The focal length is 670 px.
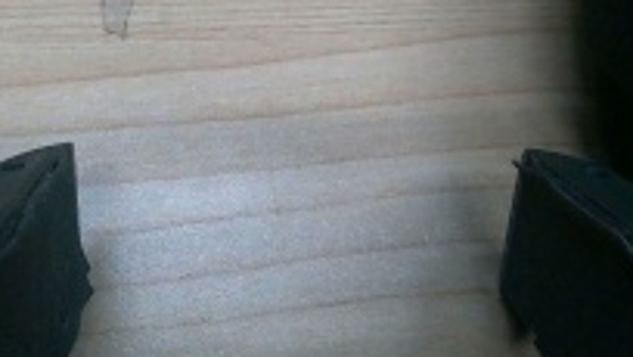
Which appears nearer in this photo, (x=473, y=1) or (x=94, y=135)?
(x=94, y=135)

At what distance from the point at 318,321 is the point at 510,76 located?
60 millimetres

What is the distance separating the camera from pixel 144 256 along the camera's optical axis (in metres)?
0.105

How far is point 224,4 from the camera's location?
0.128 meters

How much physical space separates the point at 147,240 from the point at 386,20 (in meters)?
0.063

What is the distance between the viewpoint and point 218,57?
0.405 feet

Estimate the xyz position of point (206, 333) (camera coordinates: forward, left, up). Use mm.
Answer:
(102, 17, -24)

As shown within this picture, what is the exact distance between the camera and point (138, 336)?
10.0 centimetres

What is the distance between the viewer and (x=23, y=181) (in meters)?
0.077

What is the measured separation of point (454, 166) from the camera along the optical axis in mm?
121

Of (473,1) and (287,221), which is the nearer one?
(287,221)

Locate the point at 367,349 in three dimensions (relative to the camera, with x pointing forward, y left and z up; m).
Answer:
(0.104, -0.007, -0.026)

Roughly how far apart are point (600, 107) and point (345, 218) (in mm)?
54

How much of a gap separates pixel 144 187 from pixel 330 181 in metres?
0.032

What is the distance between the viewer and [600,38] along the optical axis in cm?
12.2

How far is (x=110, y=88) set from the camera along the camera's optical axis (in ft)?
0.382

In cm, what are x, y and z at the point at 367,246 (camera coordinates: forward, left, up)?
(11.2, -0.8, -1.1)

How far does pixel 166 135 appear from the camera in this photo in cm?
11.5

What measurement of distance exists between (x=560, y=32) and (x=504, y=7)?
0.038 ft

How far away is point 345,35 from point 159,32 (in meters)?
0.035
